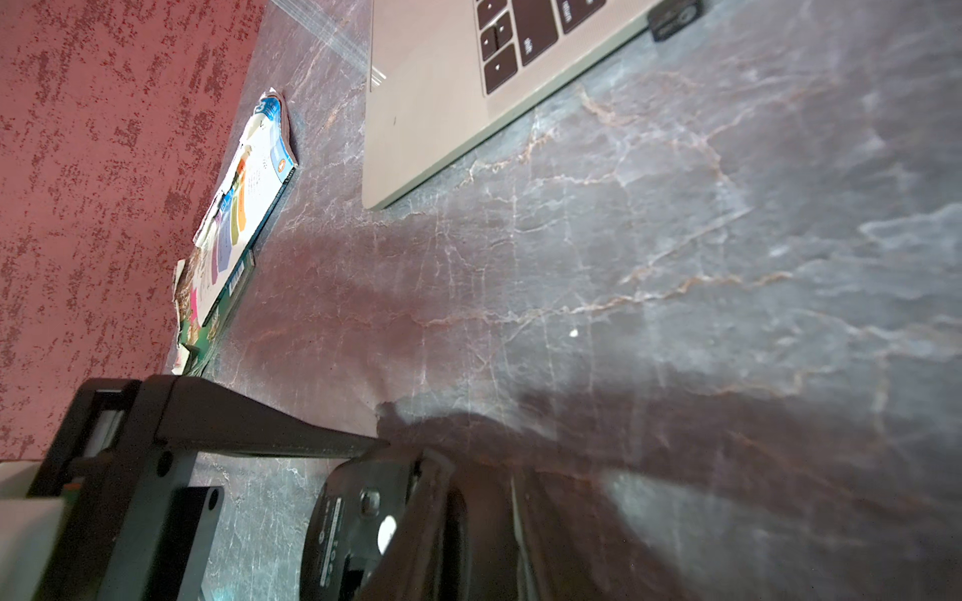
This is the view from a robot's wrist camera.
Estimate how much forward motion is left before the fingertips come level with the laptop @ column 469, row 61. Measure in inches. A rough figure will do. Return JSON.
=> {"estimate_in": 5}
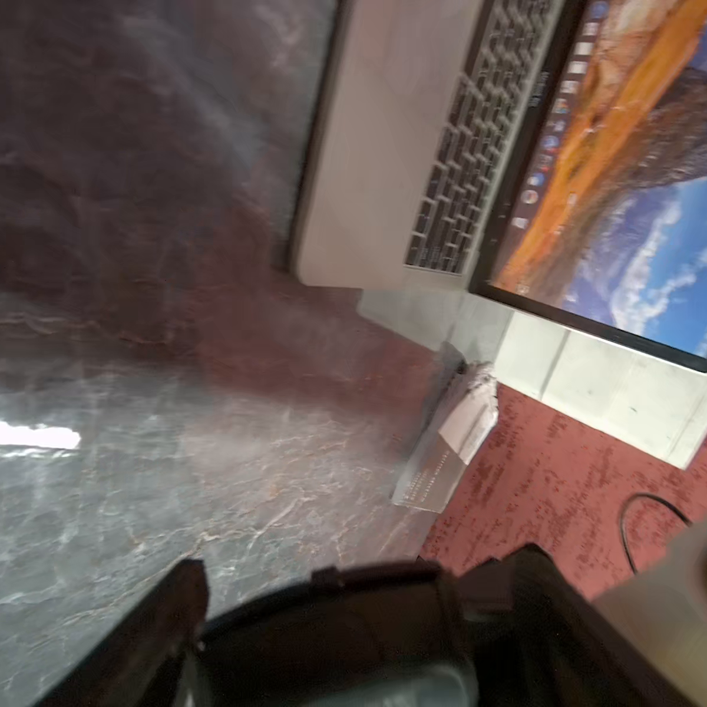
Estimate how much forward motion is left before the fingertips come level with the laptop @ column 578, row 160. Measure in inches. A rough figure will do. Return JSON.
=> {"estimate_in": 11}
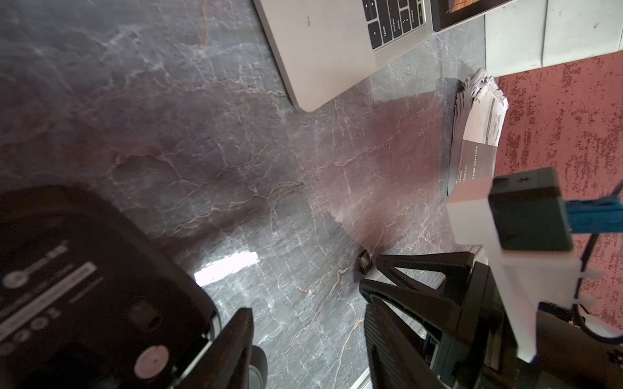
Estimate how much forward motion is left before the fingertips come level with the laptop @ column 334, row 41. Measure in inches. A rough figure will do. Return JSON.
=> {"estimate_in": 5}
